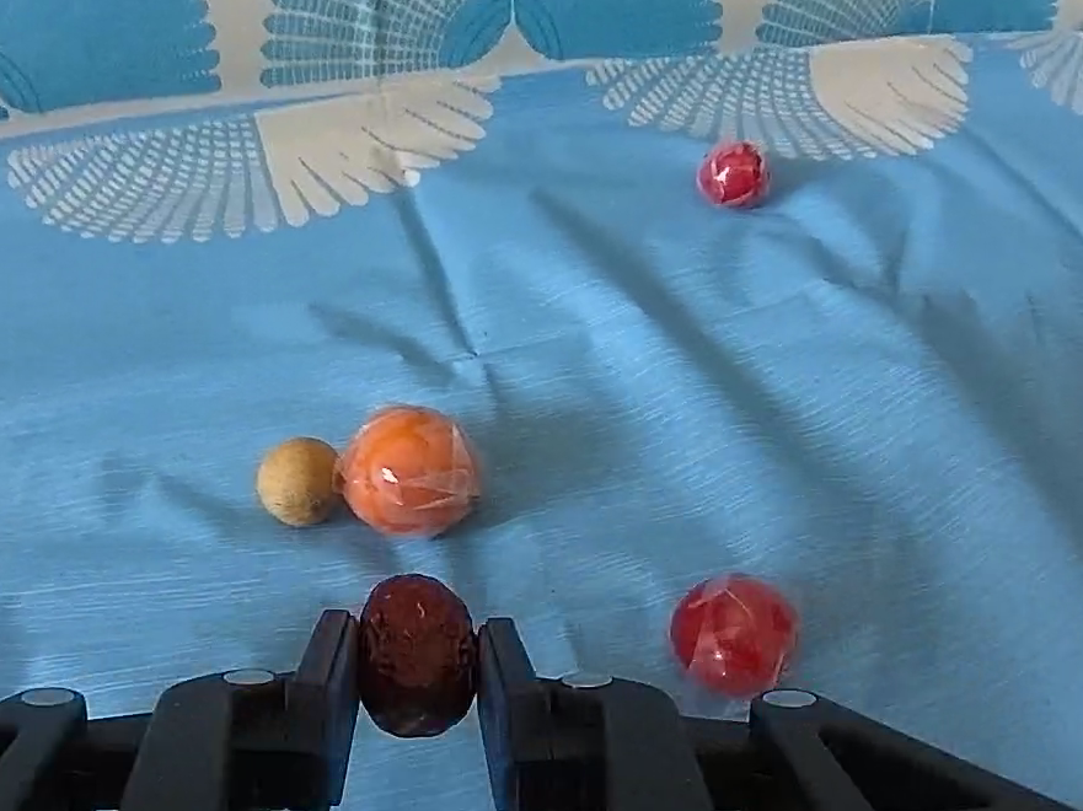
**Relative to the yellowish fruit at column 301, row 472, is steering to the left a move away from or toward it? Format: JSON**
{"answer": "toward"}

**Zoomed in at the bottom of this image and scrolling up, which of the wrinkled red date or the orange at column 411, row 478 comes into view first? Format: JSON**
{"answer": "the wrinkled red date"}

